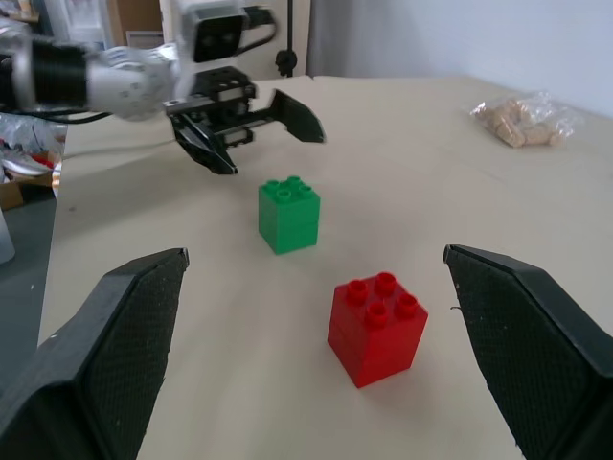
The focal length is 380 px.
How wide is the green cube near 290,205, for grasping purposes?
approx. 4 centimeters
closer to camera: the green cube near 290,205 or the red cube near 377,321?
the red cube
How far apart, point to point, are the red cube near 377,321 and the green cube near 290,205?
approx. 11 centimeters
